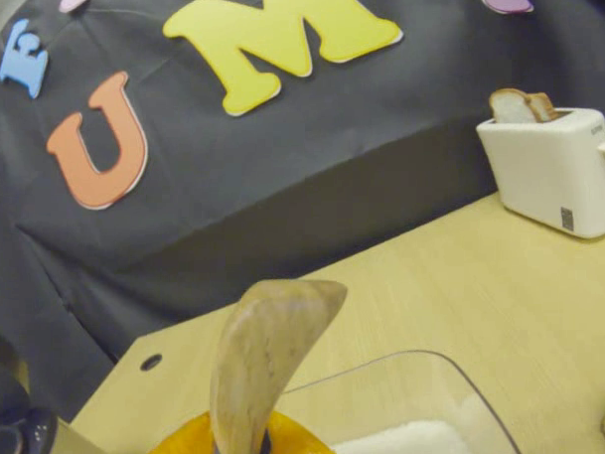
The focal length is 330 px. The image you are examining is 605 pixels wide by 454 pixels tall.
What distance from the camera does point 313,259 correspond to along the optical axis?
65.8cm

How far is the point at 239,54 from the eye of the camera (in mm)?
523

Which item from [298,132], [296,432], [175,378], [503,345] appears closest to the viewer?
[296,432]

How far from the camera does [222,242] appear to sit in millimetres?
657

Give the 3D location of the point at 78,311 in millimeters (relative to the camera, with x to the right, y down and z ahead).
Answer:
(-656, 261, 774)

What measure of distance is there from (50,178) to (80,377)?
0.678 m

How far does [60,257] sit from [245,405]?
3.078 ft

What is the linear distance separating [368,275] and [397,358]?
221 millimetres

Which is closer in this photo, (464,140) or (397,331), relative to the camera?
(397,331)

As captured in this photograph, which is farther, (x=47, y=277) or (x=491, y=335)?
(x=47, y=277)

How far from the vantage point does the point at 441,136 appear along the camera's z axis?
1.720 ft

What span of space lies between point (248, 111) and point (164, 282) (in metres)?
0.475

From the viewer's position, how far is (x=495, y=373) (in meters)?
0.234

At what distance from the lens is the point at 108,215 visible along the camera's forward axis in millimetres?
673

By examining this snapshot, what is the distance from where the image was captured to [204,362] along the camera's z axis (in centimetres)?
47.0

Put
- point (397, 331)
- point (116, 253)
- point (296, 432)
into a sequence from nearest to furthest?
point (296, 432) → point (397, 331) → point (116, 253)

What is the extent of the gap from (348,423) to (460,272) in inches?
10.97

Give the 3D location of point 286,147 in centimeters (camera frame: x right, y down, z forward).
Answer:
(-2.3, -16.2, 57.2)

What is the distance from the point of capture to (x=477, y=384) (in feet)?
0.761

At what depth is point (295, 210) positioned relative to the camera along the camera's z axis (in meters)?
0.614

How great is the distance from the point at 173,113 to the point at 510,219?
2.140 feet

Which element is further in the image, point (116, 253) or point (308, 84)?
point (116, 253)

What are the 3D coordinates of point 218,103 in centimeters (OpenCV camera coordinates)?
(-14.3, -26.9, 56.5)
